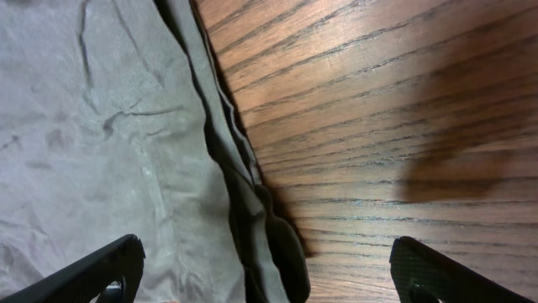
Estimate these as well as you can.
Query: State the distance between the gripper fingertips and the grey cloth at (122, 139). Answer in a sentence.
Result: The distance separating the grey cloth from the fingertips is 10.6 centimeters.
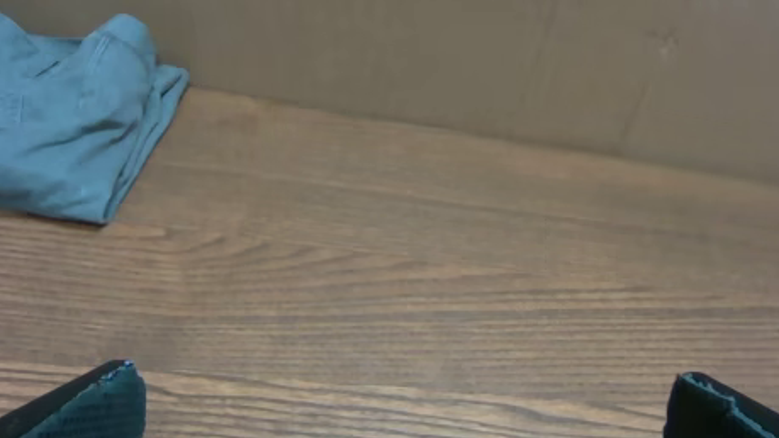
Query: State the distance between the gripper fingertips and the grey garment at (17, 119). Answer in a sentence.
Result: The distance separating the grey garment from the fingertips is 39.7 centimeters.
